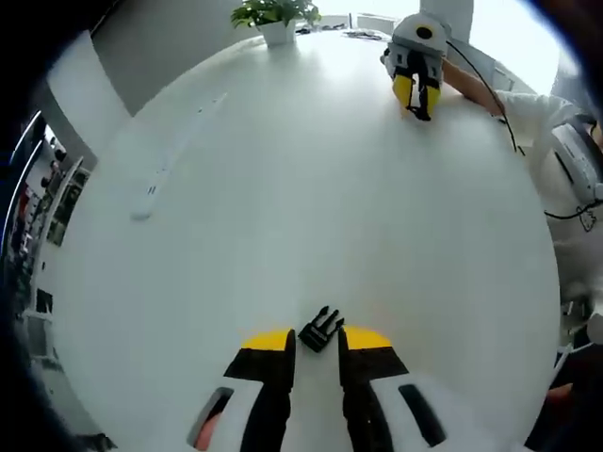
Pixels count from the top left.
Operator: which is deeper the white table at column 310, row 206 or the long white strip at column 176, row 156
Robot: the long white strip
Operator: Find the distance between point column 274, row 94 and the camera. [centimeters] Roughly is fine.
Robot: around 28 cm
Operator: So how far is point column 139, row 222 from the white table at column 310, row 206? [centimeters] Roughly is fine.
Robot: around 23 cm
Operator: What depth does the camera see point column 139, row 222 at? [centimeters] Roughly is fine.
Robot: around 20 cm
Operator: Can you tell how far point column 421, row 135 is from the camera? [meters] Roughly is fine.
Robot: around 0.21 m
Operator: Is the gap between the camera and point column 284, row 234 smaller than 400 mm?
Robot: yep
